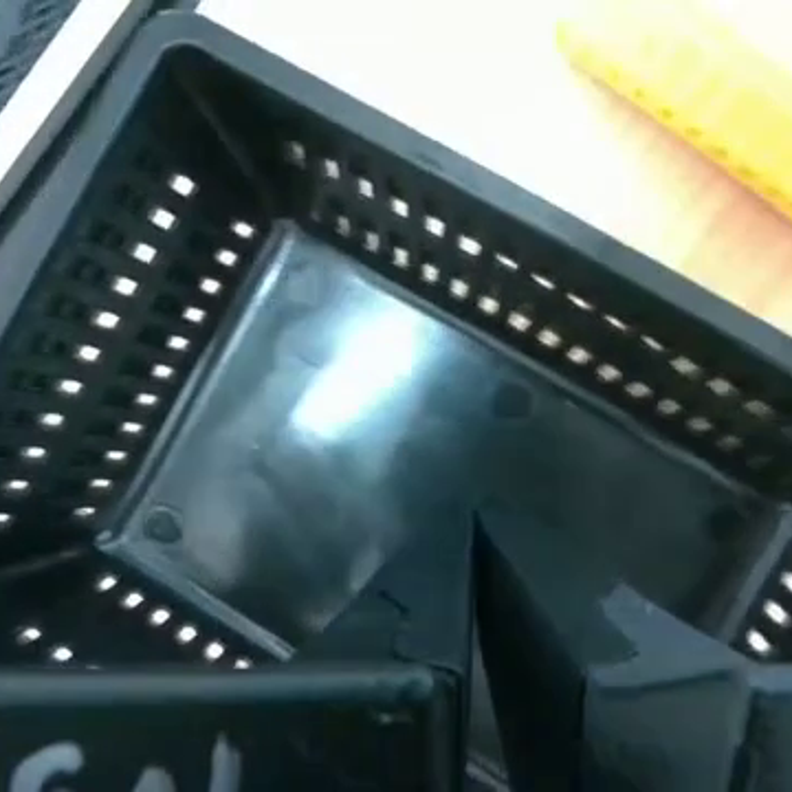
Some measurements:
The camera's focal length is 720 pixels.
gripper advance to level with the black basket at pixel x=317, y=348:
10.7 cm
